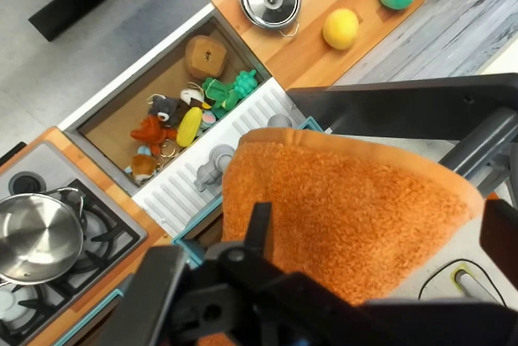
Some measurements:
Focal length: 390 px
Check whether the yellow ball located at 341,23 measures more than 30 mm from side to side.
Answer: yes
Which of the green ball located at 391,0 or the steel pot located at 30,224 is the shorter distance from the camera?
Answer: steel pot
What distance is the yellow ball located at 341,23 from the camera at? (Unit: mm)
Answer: 653
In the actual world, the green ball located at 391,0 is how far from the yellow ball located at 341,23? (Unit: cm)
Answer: 11.2
